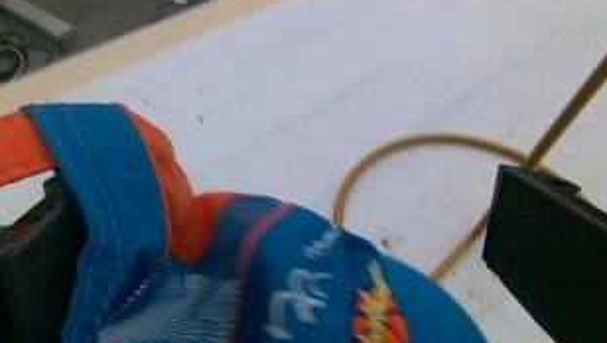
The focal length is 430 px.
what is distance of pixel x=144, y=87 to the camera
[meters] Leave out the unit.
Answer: 0.327
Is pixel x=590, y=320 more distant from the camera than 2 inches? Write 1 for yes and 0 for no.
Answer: 1
